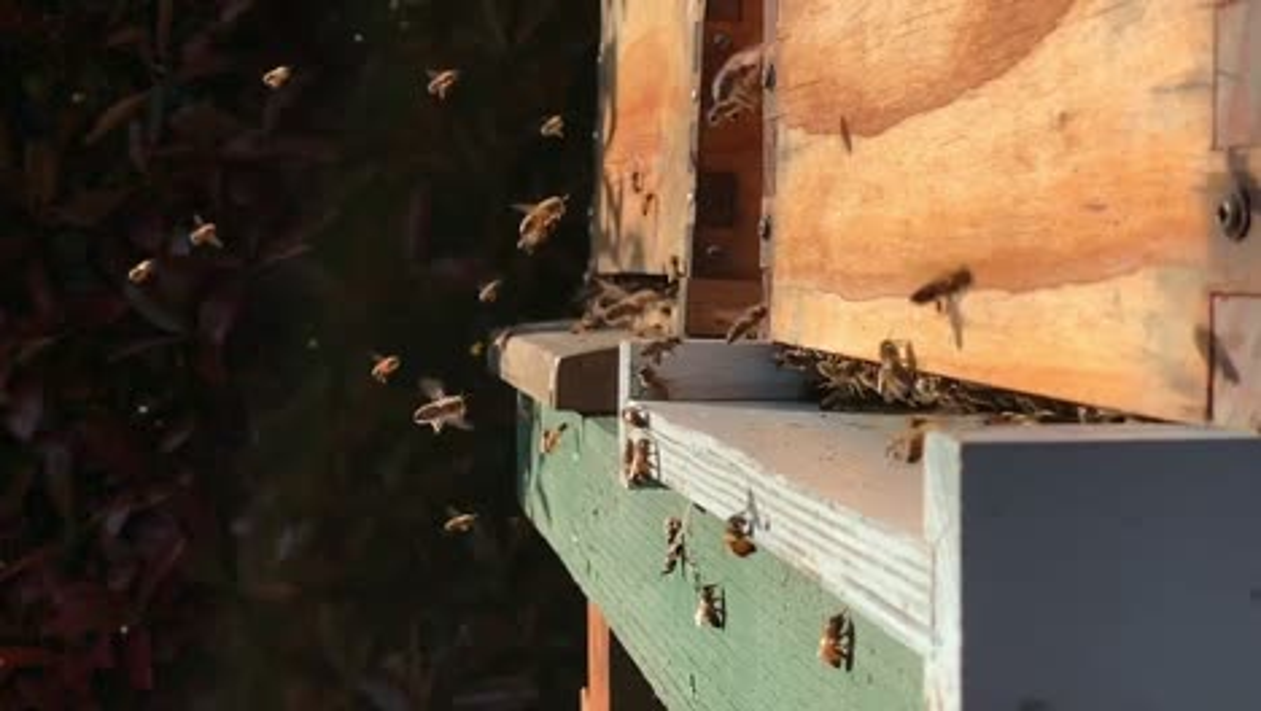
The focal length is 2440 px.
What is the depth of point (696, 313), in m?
0.403
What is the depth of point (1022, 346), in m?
0.292
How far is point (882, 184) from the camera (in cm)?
32.5
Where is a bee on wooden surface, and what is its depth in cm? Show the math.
Location: (736, 84)
Opposite edges: (715, 125), (761, 44)
Apparent span = √((761 - 715)² + (125 - 44)²) = 93 px
Physical span ≈ 1.5 cm
Depth = focal length · physical span / apparent span = 2440 · 1.5 / 93 = 39.4 cm
